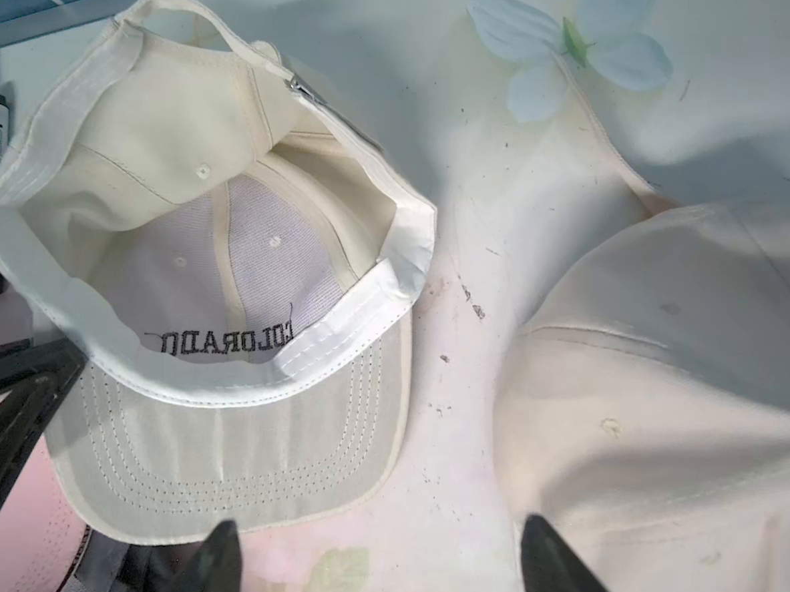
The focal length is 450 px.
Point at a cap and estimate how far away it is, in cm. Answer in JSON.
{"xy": [214, 233], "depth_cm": 30.8}
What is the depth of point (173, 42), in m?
0.213
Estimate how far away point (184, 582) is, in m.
0.069
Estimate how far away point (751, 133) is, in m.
0.244
